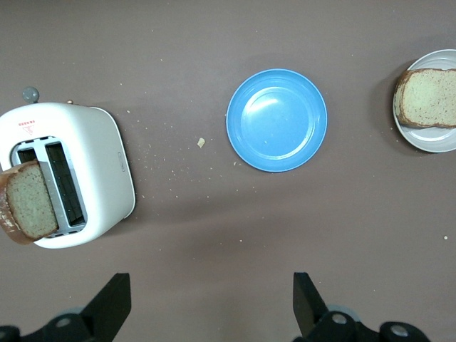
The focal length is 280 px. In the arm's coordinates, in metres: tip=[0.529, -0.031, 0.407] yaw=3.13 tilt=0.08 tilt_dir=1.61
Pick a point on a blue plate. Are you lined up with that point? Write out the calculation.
Blue plate: at (276, 115)
Spot straight below the gripper: (224, 169)
Error right in the picture: about 0.106 m
Error up in the picture: about 0.108 m
Picture right, in the arm's axes = (cos(yaw), sin(yaw)) = (cos(3.13), sin(3.13)) = (-1.000, 0.012)
Picture up, in the arm's axes = (-sin(yaw), cos(yaw)) = (-0.012, -1.000)
Move = error right * picture right + error up * picture up = 0.106 * (-1.000, 0.012) + 0.108 * (-0.012, -1.000) = (-0.107, -0.107) m
Target = tip + move = (0.529, -0.031) + (-0.107, -0.107) = (0.422, -0.138) m
Length of the move = sqrt((-0.107)^2 + (-0.107)^2) = 0.151 m
Lined up (within 0.02 m)? 0.151 >= 0.02, so no
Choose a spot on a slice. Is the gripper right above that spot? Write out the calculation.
Slice: at (27, 215)
Spot straight below the gripper: (224, 169)
Error right in the picture: about -0.262 m
Error up in the picture: about -0.022 m
Picture right, in the arm's axes = (cos(yaw), sin(yaw)) = (cos(3.13), sin(3.13)) = (-1.000, 0.012)
Picture up, in the arm's axes = (-sin(yaw), cos(yaw)) = (-0.012, -1.000)
Move = error right * picture right + error up * picture up = -0.262 * (-1.000, 0.012) + (-0.022) * (-0.012, -1.000) = (0.262, 0.019) m
Target = tip + move = (0.529, -0.031) + (0.262, 0.019) = (0.791, -0.012) m
Length of the move = sqrt(0.262^2 + 0.019^2) = 0.263 m
Lined up (within 0.02 m)? 0.263 >= 0.02, so no
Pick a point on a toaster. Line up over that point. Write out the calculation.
Toaster: at (73, 139)
Spot straight below the gripper: (224, 169)
Error right in the picture: about -0.217 m
Error up in the picture: about 0.075 m
Picture right, in the arm's axes = (cos(yaw), sin(yaw)) = (cos(3.13), sin(3.13)) = (-1.000, 0.012)
Picture up, in the arm's axes = (-sin(yaw), cos(yaw)) = (-0.012, -1.000)
Move = error right * picture right + error up * picture up = -0.217 * (-1.000, 0.012) + 0.075 * (-0.012, -1.000) = (0.216, -0.078) m
Target = tip + move = (0.529, -0.031) + (0.216, -0.078) = (0.745, -0.109) m
Length of the move = sqrt(0.216^2 + (-0.078)^2) = 0.230 m
Lined up to begin with (within 0.02 m)? 0.230 >= 0.02, so no
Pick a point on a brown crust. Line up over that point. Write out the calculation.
Brown crust: at (8, 224)
Spot straight below the gripper: (224, 169)
Error right in the picture: about -0.268 m
Error up in the picture: about -0.025 m
Picture right, in the arm's axes = (cos(yaw), sin(yaw)) = (cos(3.13), sin(3.13)) = (-1.000, 0.012)
Picture up, in the arm's axes = (-sin(yaw), cos(yaw)) = (-0.012, -1.000)
Move = error right * picture right + error up * picture up = -0.268 * (-1.000, 0.012) + (-0.025) * (-0.012, -1.000) = (0.268, 0.022) m
Target = tip + move = (0.529, -0.031) + (0.268, 0.022) = (0.797, -0.009) m
Length of the move = sqrt(0.268^2 + 0.022^2) = 0.269 m
Lined up to begin with (within 0.02 m)? 0.269 >= 0.02, so no
